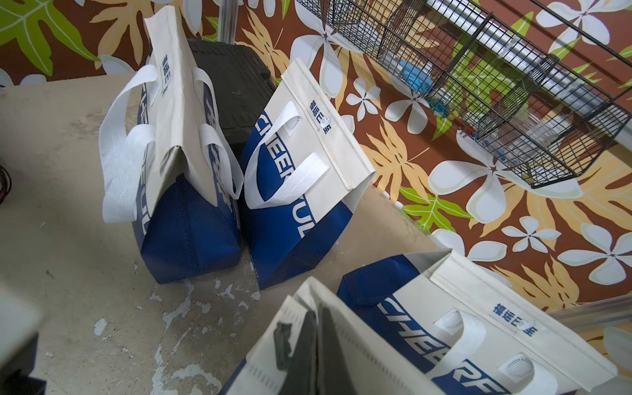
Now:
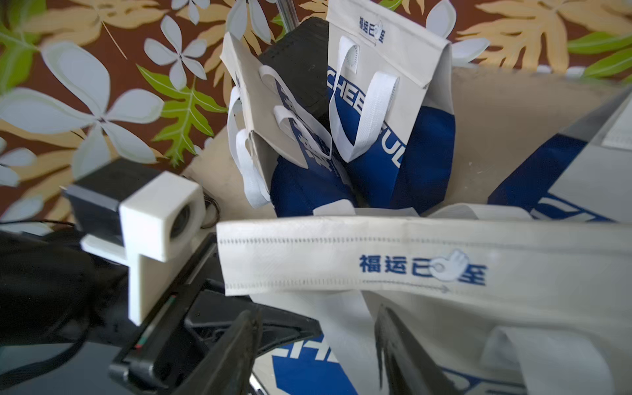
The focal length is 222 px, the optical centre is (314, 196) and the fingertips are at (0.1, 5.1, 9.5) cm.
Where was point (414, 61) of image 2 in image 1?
[348, 166]
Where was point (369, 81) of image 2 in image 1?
[305, 156]
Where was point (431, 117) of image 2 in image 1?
[338, 209]
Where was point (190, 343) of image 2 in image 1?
out of view
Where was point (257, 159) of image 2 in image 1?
[162, 175]
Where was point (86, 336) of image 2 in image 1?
out of view
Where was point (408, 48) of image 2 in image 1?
[345, 154]
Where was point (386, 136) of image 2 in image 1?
[300, 205]
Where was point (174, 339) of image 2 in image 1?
out of view
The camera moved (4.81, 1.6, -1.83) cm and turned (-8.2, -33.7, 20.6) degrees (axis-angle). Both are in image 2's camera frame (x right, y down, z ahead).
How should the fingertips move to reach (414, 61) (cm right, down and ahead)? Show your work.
Match in image 1: (348, 166)
Lens distortion: small
Without the rotation = (348, 166) rotated by (8.2, 33.7, -20.6) degrees = (491, 74)
Disparity in x = 491 - 414 = 77 px
Pixels from centre = 491 - 314 = 177 px
Depth = (focal length × move right - pixels from centre × move ahead) / disparity = (222 × 4.81 - 177 × (-1.83)) / 77 = (1067.82 - (-323.91)) / 77 = 1391.73 / 77 = 18.1 cm
Right of the camera ≈ 8.2 cm
Down from the camera ≈ -10.3 cm
Offset = (right, down, depth) - fingertips = (8.2, -10.3, 18.1) - (0.1, 5.1, 9.5) = (8.1, -15.4, 8.6) cm
Between the fingers? no
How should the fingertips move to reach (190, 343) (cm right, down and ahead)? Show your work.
Match in image 1: out of view, so can't triangulate
Depth by eye ≈ 13.6 cm
Right of the camera ≈ -7.6 cm
Down from the camera ≈ 8.4 cm
Offset = (right, down, depth) - fingertips = (-7.6, 8.4, 13.6) - (0.1, 5.1, 9.5) = (-7.7, 3.3, 4.1) cm
Between the fingers? no
